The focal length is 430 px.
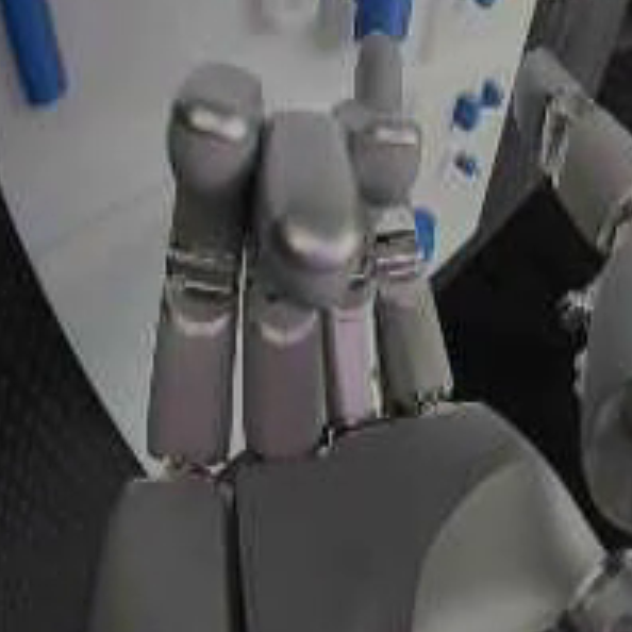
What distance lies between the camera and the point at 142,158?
0.165 m

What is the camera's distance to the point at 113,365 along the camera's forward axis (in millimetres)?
215

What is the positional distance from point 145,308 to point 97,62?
10.0cm

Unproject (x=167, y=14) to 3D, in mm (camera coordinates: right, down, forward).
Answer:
(-58, -80, 137)

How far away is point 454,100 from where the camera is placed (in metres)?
0.287

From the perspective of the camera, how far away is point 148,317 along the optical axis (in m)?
0.214

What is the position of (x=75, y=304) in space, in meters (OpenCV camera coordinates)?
(-0.105, 0.002, 0.181)

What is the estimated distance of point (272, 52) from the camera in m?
0.173

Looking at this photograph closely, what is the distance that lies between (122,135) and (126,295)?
0.210 feet

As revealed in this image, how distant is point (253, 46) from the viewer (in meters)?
0.166

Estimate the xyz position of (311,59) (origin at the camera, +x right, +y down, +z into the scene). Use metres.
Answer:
(-0.006, -0.095, 0.188)

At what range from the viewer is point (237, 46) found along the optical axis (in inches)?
6.36

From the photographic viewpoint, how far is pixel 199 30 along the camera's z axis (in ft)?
0.484

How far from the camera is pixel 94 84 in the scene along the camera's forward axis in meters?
0.136
